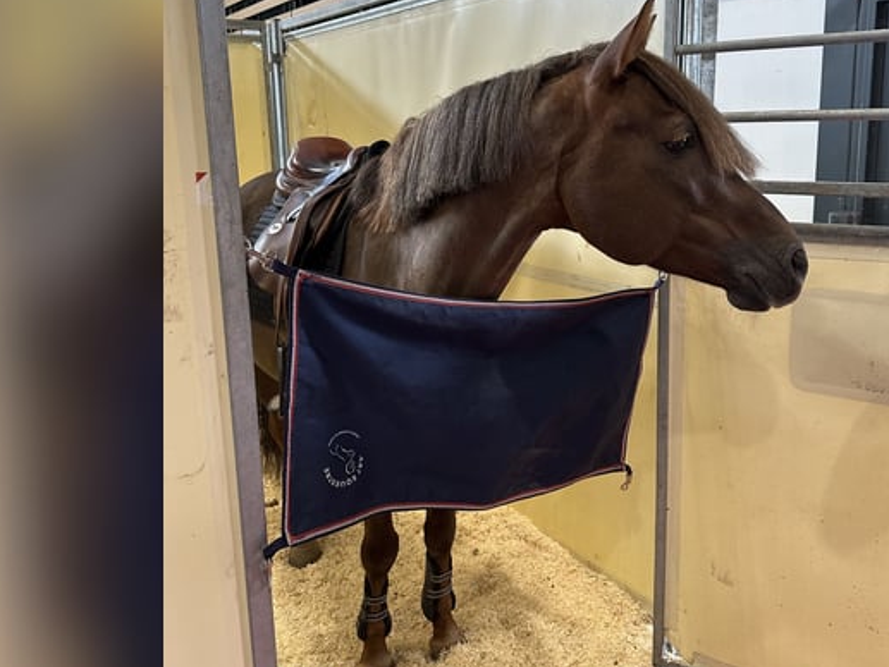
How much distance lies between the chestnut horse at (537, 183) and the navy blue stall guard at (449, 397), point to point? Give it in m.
0.63
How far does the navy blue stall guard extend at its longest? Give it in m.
0.89
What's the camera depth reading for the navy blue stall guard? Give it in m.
1.90
